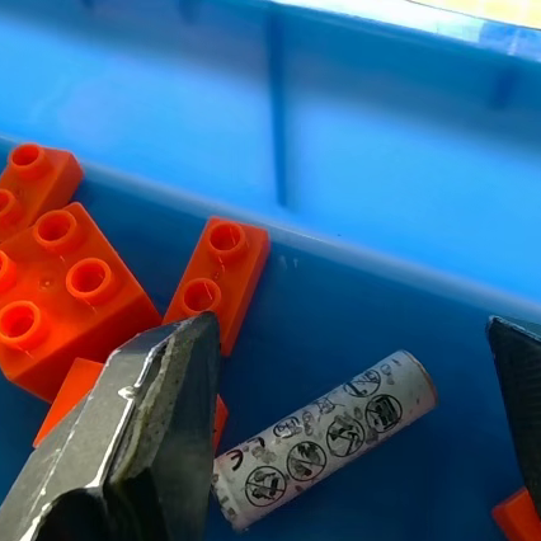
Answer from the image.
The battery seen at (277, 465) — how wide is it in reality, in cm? approximately 1.3 centimeters
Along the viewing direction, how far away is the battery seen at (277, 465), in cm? approximately 9.5 centimeters
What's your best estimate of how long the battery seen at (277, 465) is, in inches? approximately 1.9 inches
